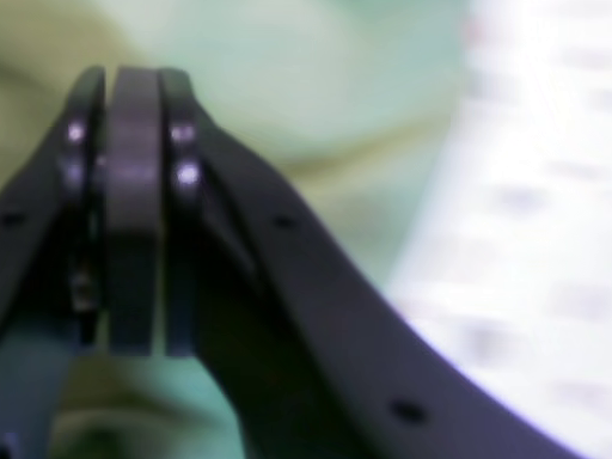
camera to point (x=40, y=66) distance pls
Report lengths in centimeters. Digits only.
13.9
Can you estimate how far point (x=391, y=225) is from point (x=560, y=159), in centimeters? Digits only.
5.3
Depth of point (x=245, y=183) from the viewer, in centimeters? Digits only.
9.1
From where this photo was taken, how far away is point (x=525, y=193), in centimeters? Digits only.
20.0
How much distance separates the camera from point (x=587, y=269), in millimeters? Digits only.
208
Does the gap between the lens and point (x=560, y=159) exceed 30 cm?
No
